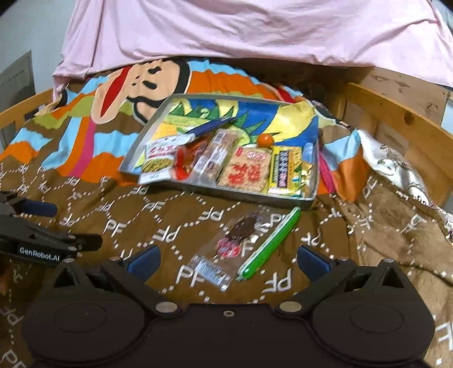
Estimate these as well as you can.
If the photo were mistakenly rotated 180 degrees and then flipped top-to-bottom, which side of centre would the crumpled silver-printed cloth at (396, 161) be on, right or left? Left.
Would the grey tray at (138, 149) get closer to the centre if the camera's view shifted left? Yes.
